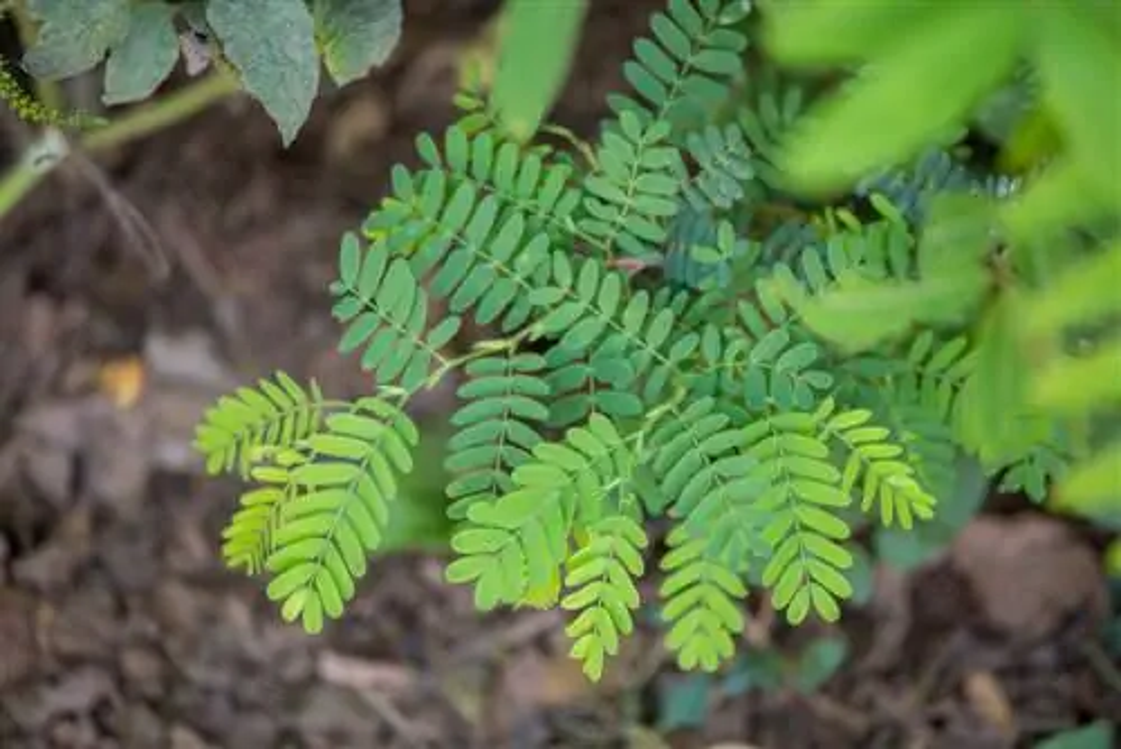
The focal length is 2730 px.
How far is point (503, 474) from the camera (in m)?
0.454
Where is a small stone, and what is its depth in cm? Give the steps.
Pixel: (1030, 575)
Edges: (953, 543), (1106, 604)
Size in pixels = √((1106 - 953)² + (604 - 543)²) = 165 px
Actual size ≈ 3.5 cm
Depth = focal length · actual size / size in pixels = 2730 · 3.5 / 165 = 57.9 cm
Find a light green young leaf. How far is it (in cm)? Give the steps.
Pixel: (891, 306)
Edges: (808, 324), (983, 288)
Size in pixels = √((983 - 808)² + (324 - 288)²) = 179 px
Actual size ≈ 2.6 cm
Depth = focal length · actual size / size in pixels = 2730 · 2.6 / 179 = 39.7 cm
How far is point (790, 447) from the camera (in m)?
0.446
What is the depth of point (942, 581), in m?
0.582
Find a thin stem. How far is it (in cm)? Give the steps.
Pixel: (160, 113)
Edges: (84, 146), (236, 79)
Size in pixels = √((236 - 84)² + (146 - 79)²) = 166 px
Actual size ≈ 3.6 cm
Depth = focal length · actual size / size in pixels = 2730 · 3.6 / 166 = 59.2 cm
